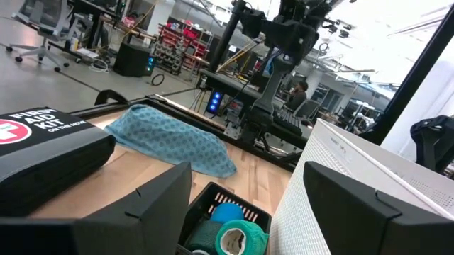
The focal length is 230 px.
- Scanning this image left to right, as in English, would you reach the cloth near (145, 129) before or after the centre? Answer in JSON.
- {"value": "before"}
- If the image were rotated a full 360 degrees, which side would the cloth near (145, 129) be on, right or left? Answer in JSON.
- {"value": "left"}
